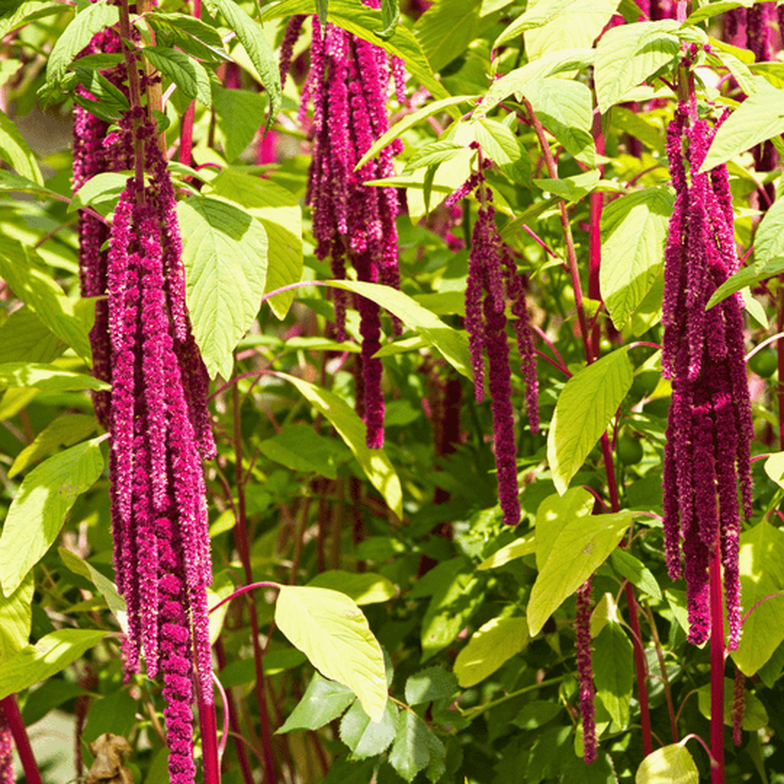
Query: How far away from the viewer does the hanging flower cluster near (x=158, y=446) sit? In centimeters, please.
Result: It's 97.5 cm away.
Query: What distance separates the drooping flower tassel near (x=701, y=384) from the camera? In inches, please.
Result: 40.2 in or so.
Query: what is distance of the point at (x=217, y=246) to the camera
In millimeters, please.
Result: The camera is 1004 mm from the point at (x=217, y=246).
